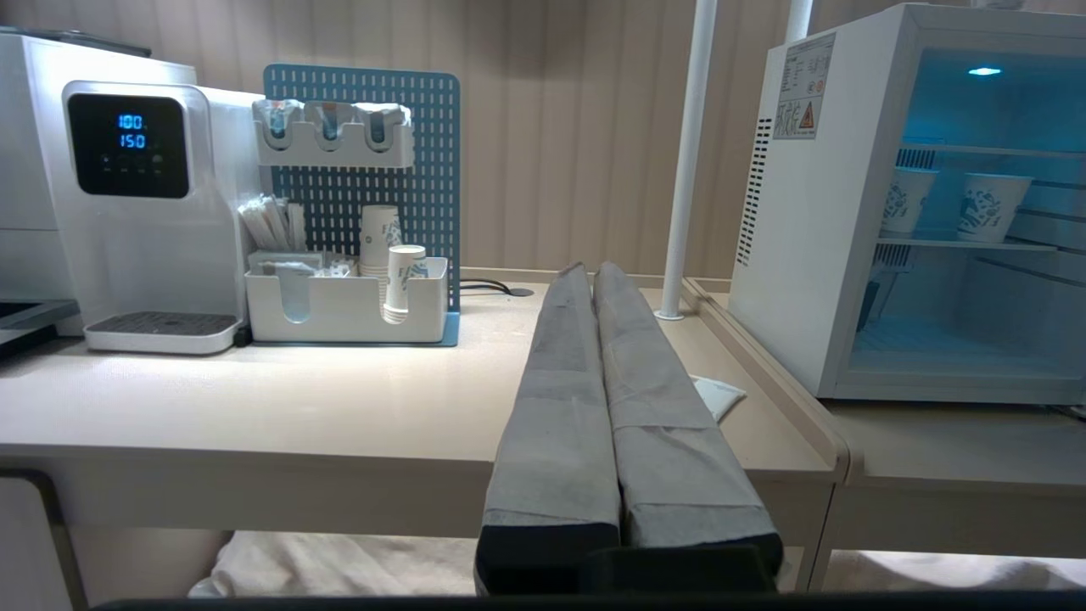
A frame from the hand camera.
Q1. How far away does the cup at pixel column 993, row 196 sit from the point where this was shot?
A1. 73.2 cm

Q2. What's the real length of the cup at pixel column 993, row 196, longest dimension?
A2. 8.8 cm

